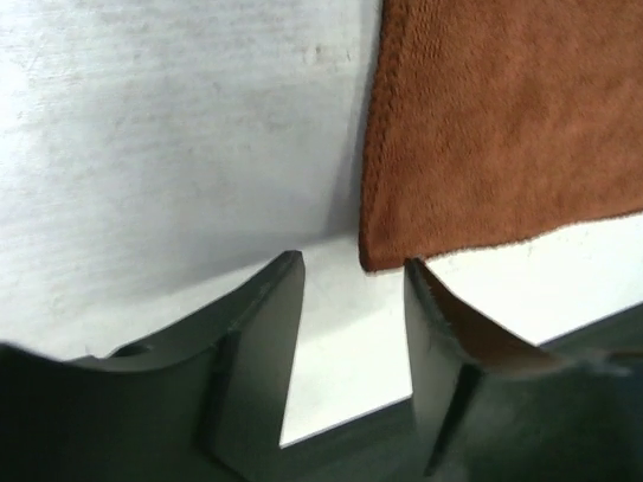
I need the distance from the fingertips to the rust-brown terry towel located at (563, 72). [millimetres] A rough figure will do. About 95 mm.
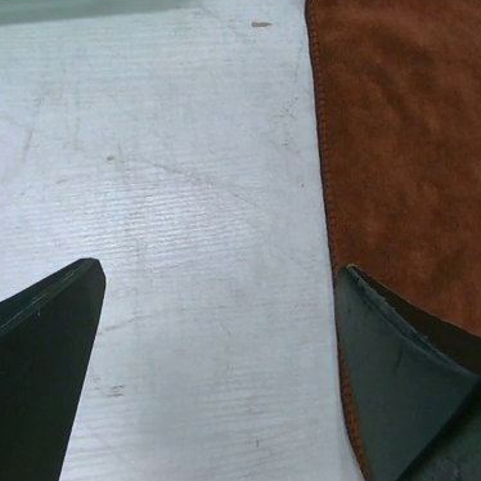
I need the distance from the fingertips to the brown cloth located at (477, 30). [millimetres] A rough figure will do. About 270 mm.
